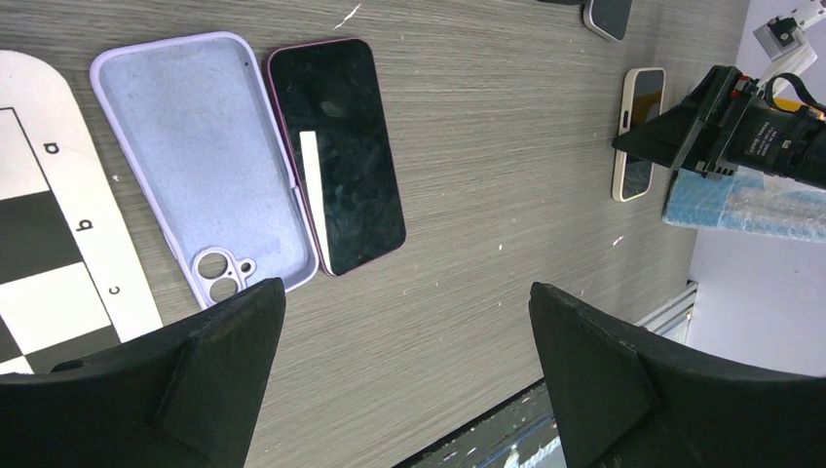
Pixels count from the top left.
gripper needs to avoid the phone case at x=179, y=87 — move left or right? right
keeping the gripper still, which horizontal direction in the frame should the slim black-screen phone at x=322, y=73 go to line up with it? right
